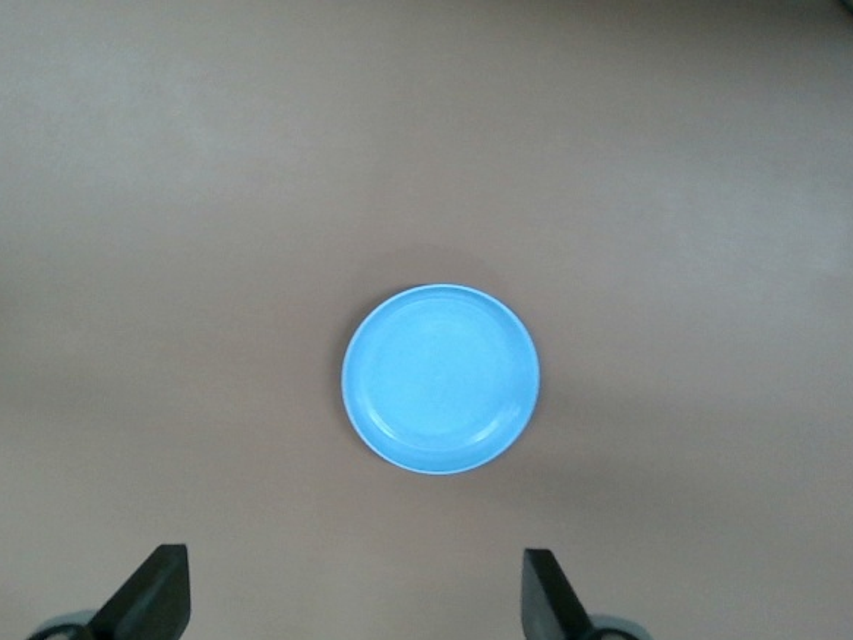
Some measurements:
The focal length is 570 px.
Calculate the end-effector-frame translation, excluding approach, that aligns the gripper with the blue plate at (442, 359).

60 millimeters to the right and 5 millimeters up.

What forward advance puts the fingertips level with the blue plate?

About 422 millimeters.

